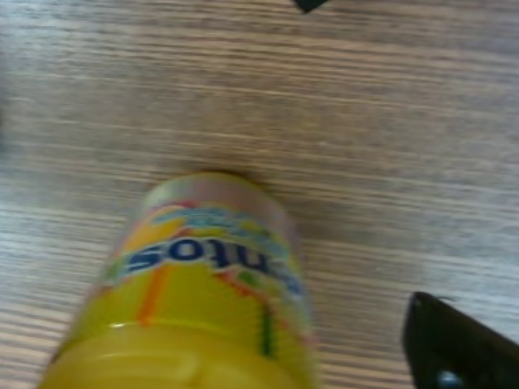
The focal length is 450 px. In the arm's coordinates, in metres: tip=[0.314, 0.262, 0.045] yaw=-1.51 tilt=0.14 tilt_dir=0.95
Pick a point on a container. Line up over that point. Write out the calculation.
Container: pixel (191, 328)
Where the gripper would land: (215, 199)
Gap right in the picture: about 0.001 m
Gap up in the picture: about 0.010 m, after correcting for the viewing angle (in raw pixels, the point is below the landing spot)
Picture right, in the arm's axes = (cos(yaw), sin(yaw)) = (cos(-1.51), sin(-1.51)) = (0.061, -0.998)
Picture up, in the arm's axes = (-sin(yaw), cos(yaw)) = (0.998, 0.061)
Move = gap right * picture right + gap up * picture up = 0.001 * (0.061, -0.998) + 0.010 * (0.998, 0.061) = (0.010, 0.000) m
New position = tip + move = (0.314, 0.262) + (0.010, 0.000) = (0.324, 0.262) m
Distance to move = sqrt(0.010^2 + 0.000^2) = 0.010 m
Lined up before the move (within 0.02 m)? 0.010 < 0.02, so yes
